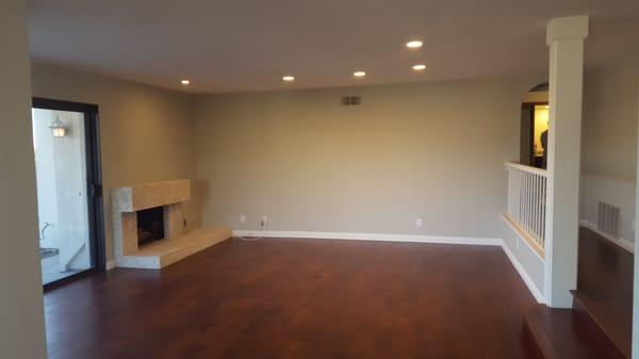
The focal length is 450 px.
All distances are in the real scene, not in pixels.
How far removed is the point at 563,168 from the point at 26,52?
3.54m

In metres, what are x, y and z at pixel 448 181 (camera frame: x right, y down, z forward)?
(1.87, 0.03, 6.50)

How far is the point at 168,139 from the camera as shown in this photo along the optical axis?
677 centimetres

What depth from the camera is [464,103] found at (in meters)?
6.34

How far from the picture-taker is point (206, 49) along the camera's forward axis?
405cm

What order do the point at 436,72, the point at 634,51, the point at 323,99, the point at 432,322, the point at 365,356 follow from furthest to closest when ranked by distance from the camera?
the point at 323,99 > the point at 436,72 > the point at 634,51 > the point at 432,322 > the point at 365,356

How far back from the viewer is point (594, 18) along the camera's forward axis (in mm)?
3293

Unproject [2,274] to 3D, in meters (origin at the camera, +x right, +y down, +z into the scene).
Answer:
(-1.50, 0.45, 2.13)

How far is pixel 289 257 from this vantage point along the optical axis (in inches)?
232

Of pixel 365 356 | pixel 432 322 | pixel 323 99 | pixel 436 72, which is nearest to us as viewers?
pixel 365 356

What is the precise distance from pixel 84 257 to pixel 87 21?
3.20 metres

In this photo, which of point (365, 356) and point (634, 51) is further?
point (634, 51)

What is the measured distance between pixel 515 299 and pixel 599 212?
255 cm

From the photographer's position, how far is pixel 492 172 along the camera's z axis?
249 inches

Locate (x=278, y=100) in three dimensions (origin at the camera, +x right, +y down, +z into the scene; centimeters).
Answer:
(-65, -125, 712)

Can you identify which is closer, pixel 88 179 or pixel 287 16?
pixel 287 16

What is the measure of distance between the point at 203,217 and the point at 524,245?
4.98 meters

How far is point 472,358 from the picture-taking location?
9.92 feet

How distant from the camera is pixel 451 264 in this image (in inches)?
213

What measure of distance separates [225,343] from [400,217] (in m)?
3.97

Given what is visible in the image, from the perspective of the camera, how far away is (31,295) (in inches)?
90.1

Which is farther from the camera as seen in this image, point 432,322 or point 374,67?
point 374,67

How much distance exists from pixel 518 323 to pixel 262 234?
14.7 ft
